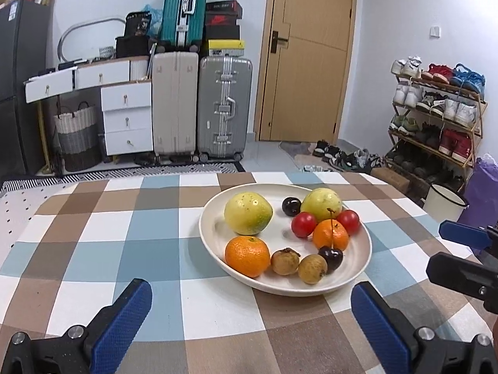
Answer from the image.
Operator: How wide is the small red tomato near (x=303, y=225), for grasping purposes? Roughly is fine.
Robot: 31 millimeters
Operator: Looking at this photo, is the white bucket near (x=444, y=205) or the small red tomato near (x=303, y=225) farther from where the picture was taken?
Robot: Probably the white bucket.
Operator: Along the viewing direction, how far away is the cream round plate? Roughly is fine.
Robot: The depth is 270 millimeters.
